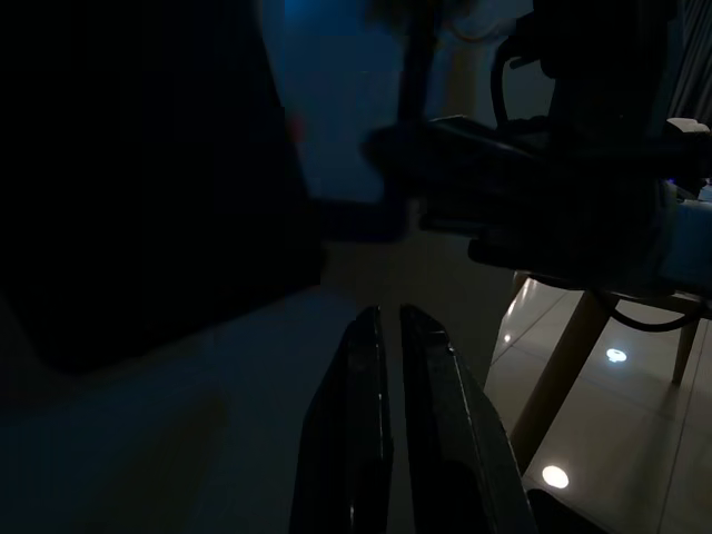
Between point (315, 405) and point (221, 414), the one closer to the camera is point (315, 405).
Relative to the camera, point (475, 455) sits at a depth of 0.066 m.
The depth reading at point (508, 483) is 0.065 m.
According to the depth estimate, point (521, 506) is 0.062 m from the camera.
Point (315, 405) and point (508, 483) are 0.034 m apart.
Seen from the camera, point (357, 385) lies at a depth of 0.080 m.
